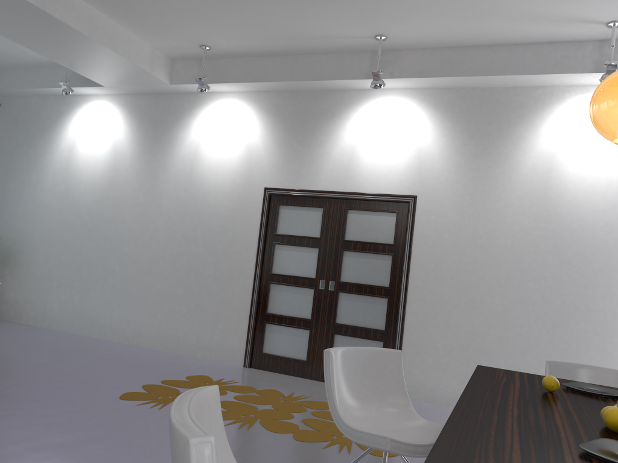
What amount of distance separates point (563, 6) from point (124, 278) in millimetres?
5575

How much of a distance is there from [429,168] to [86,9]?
12.2 feet

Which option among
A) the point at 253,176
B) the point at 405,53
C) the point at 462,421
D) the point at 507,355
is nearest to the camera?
the point at 462,421

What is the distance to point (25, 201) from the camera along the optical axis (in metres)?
7.54

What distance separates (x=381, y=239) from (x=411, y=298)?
0.69 m

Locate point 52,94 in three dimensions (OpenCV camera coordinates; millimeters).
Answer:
(-3600, -1916, 7502)

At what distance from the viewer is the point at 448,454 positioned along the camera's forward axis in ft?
4.32

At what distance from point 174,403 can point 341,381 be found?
1.41 meters

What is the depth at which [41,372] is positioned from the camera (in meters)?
4.81

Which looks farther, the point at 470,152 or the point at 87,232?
the point at 87,232

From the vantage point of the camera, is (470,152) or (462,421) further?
(470,152)

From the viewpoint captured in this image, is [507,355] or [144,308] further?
[144,308]

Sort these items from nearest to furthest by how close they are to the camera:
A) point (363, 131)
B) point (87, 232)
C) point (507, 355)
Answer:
point (507, 355)
point (363, 131)
point (87, 232)

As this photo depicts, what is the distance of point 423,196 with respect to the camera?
5.51m

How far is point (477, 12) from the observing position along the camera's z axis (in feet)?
14.8

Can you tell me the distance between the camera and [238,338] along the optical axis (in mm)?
6111

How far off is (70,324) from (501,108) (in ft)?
19.2

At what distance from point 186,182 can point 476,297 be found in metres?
3.64

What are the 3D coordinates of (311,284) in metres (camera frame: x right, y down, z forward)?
(0.03, 0.58, 5.87)

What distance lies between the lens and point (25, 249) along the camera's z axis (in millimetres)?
7444

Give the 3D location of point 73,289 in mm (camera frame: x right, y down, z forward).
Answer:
(-3110, 761, 7062)

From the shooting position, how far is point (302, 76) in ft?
19.1

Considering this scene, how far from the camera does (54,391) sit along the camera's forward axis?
424 cm
